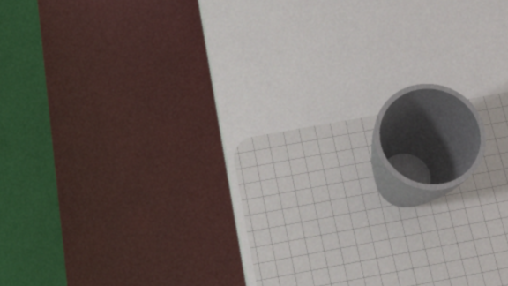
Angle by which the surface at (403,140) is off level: 80 deg
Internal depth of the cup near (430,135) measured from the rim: 0.099 m
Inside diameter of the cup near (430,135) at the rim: 0.064 m
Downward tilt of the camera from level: 72 deg
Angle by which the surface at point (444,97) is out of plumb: 3 deg
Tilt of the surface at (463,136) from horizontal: 84 deg
